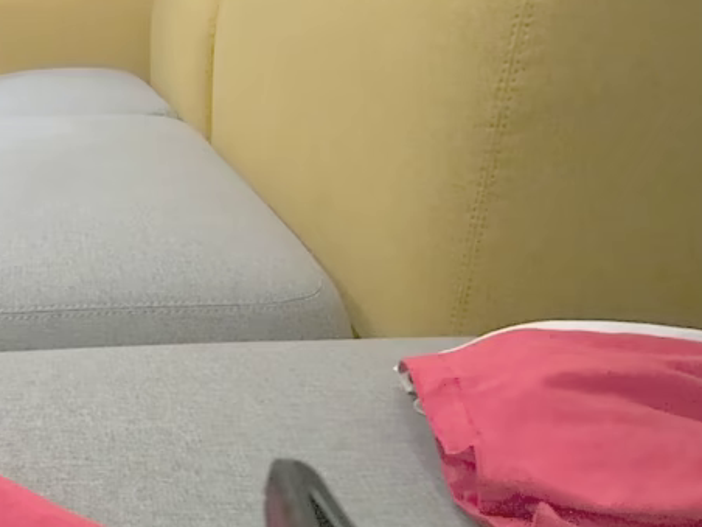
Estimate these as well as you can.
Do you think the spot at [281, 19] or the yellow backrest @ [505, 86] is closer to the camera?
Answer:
Of the spot at [281, 19] and the yellow backrest @ [505, 86], the lower depth value goes to the yellow backrest @ [505, 86].
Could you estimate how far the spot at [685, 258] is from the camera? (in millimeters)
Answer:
The estimated depth of the spot at [685, 258] from the camera is 685 millimeters.
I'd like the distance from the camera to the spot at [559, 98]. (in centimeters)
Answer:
Looking through the camera, the spot at [559, 98] is about 62.1 centimeters away.
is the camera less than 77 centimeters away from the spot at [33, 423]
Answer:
Yes.
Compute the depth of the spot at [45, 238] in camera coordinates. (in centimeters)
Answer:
Relative to the camera, the spot at [45, 238] sits at a depth of 69.3 centimeters.
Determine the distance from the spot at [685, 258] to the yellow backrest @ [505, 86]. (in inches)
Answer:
Measured in 3D, the distance from the spot at [685, 258] to the yellow backrest @ [505, 86] is 7.7 inches.
